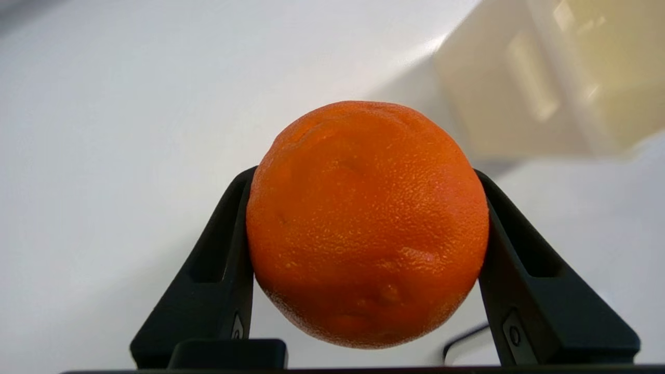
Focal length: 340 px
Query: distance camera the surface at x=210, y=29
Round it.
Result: 0.25 metres
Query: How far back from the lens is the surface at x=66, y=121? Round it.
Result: 0.25 metres
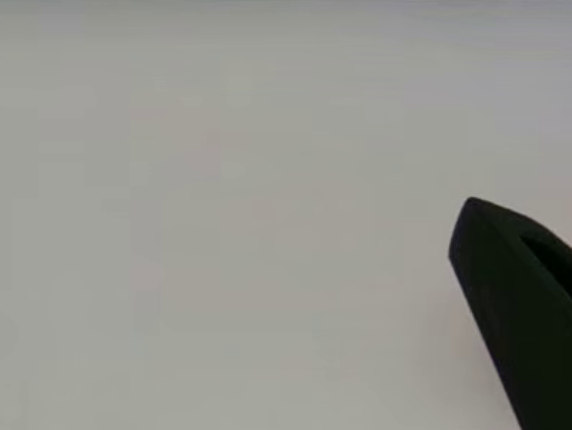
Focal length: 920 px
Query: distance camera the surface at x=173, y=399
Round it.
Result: 0.43 metres
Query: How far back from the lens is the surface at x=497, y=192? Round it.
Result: 0.51 metres
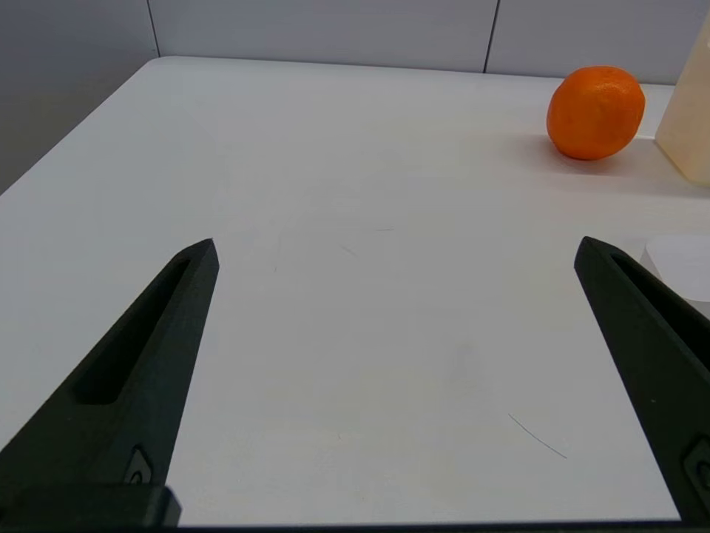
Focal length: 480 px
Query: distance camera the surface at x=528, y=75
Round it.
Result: 0.59 metres
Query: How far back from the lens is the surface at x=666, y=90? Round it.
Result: 0.58 metres
